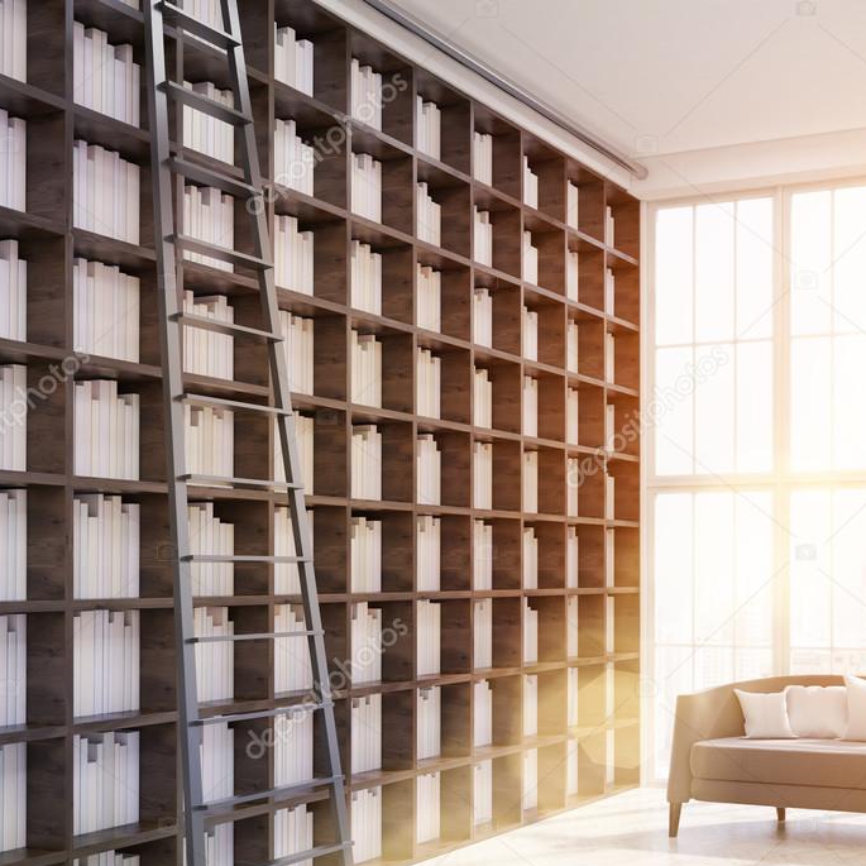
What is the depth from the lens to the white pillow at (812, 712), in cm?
679.7
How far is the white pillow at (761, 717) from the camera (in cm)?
681.6
